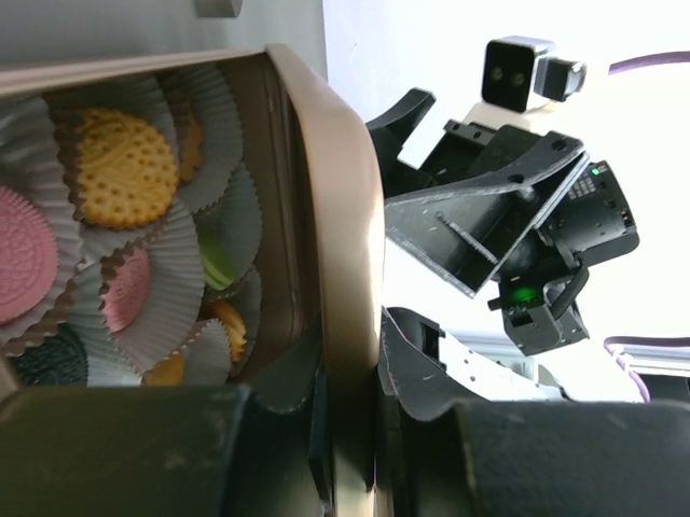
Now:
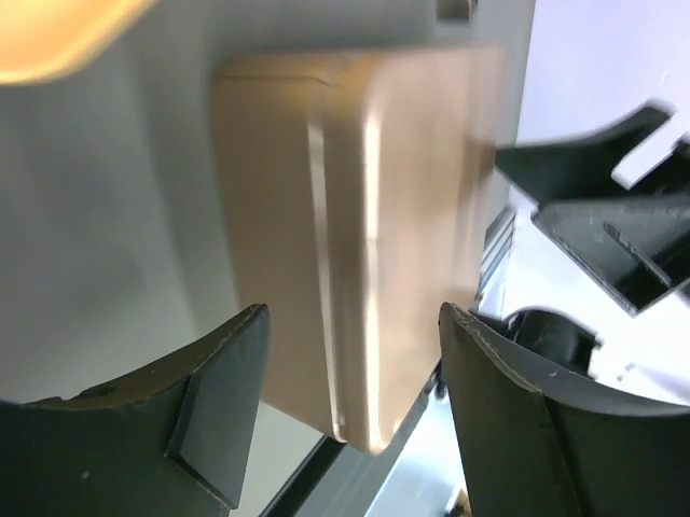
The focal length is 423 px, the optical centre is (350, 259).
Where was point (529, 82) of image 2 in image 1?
[333, 77]
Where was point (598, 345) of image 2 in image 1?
[441, 333]
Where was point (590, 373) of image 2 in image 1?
[439, 364]
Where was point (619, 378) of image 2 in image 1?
[464, 360]
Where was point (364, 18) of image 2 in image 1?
[66, 16]
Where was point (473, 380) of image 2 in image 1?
on the gripper
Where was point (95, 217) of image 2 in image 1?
out of view
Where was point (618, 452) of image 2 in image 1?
on the gripper
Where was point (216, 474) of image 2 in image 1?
on the gripper
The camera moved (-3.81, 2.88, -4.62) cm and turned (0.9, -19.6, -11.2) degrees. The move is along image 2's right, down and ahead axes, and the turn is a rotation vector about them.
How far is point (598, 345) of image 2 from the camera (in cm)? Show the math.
In image 1: (441, 333)
Lens distortion: small
With the camera's turn undone = (441, 333) rotated by (-0.9, 19.6, 11.2) degrees = (591, 385)
Disparity in y = 385 - 345 = 40 px
Pixels from centre = 385 - 259 = 126 px
Depth = (focal length · move down - pixels from centre · move ahead) / disparity = (423 · 2.88 - 126 · (-4.62)) / 40 = (1218.24 - (-582.12)) / 40 = 1800.36 / 40 = 45.0 cm
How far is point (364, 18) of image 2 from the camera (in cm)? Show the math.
In image 1: (66, 16)
Lens distortion: small
With the camera's turn undone = (66, 16) rotated by (-0.9, 19.6, 11.2) degrees = (285, 24)
Disparity in x = 285 - 364 = -79 px
Pixels from centre = 285 - 350 = -65 px
Depth = (focal length · move right - pixels from centre · move ahead) / disparity = (423 · (-3.81) - (-65) · (-4.62)) / (-79) = (-1611.63 - 300.3) / (-79) = -1911.93 / (-79) = 24.2 cm
